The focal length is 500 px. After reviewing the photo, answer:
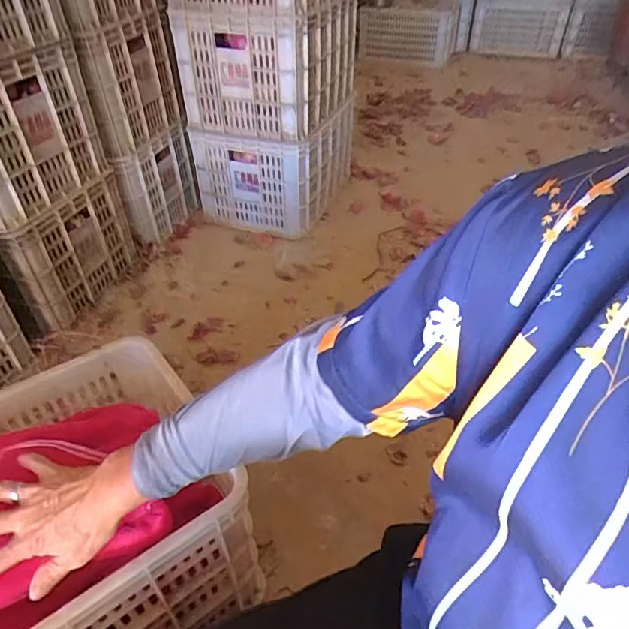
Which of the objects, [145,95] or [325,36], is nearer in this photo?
[325,36]

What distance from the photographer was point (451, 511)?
29.4 cm

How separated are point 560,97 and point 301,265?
186.3 cm

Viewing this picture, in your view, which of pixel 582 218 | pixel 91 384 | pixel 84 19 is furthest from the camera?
pixel 84 19

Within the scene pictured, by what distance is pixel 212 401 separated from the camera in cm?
45.1

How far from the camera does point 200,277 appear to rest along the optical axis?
4.515 feet

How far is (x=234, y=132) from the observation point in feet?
4.389

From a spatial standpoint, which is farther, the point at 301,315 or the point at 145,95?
the point at 145,95

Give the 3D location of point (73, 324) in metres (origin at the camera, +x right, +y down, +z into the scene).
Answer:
(-0.583, 0.025, 1.209)

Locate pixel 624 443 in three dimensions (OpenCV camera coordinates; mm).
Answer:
(120, 50, 193)

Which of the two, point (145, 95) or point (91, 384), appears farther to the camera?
point (145, 95)

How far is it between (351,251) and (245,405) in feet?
3.323

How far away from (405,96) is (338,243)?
1.331m

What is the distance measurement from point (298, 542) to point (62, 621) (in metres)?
0.416

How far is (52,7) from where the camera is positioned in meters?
1.037

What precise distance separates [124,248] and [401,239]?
2.505 ft

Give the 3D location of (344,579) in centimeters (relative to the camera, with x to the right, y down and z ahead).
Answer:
(2.6, 23.0, 43.3)

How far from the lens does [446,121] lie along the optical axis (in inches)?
85.37

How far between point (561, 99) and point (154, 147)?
6.502 feet

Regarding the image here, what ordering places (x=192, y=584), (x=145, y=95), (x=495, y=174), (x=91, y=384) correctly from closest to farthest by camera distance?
(x=192, y=584) < (x=91, y=384) < (x=145, y=95) < (x=495, y=174)

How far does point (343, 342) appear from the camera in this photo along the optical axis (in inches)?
14.75

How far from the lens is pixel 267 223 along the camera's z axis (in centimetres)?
150.0

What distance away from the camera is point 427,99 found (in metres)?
2.375
